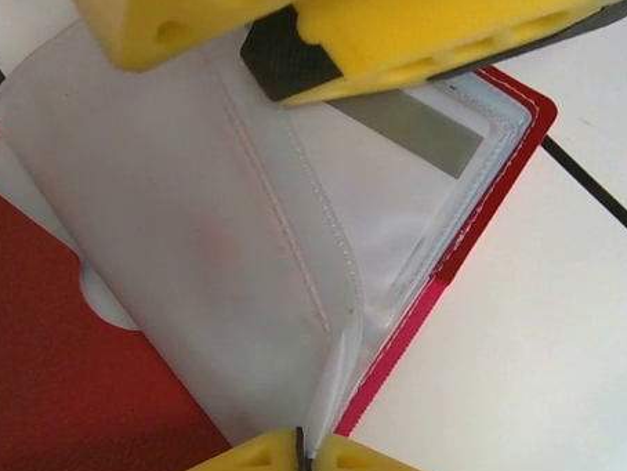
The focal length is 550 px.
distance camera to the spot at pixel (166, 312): 4.2 in
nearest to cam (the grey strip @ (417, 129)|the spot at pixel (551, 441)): the spot at pixel (551, 441)
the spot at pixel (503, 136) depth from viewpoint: 5.4 in
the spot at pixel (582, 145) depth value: 5.5 in
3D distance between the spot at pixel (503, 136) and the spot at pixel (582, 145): 0.8 in
